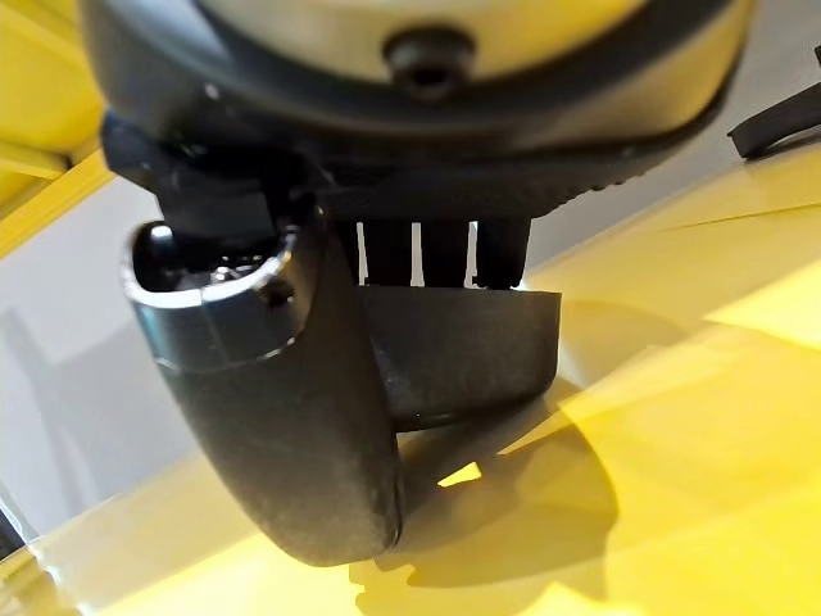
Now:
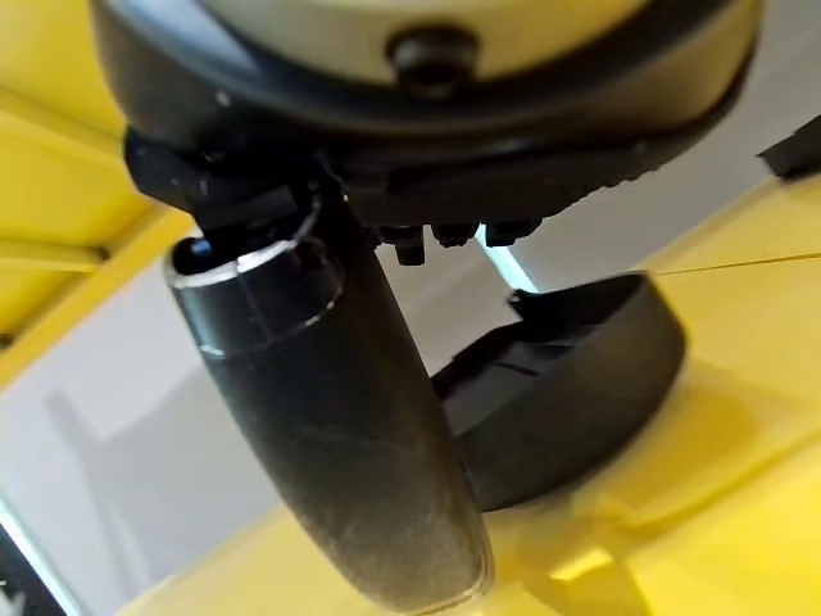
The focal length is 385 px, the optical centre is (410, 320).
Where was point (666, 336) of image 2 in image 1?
moved
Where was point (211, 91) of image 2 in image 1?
on the gripper
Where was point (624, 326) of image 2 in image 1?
moved
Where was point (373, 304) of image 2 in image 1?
on the gripper
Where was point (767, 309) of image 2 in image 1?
[691, 259]
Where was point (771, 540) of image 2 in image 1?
[633, 410]
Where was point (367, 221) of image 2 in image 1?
on the gripper
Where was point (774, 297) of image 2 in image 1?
[700, 249]
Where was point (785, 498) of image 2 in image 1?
[654, 383]
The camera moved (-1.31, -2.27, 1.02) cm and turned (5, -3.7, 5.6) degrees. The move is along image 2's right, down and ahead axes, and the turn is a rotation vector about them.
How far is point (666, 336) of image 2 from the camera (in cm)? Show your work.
Same point in image 1: it moved, so can't triangulate
Depth: about 15.9 cm
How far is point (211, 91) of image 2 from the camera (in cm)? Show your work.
Same point in image 1: it moves with the camera, so can't triangulate
Depth: about 4.6 cm
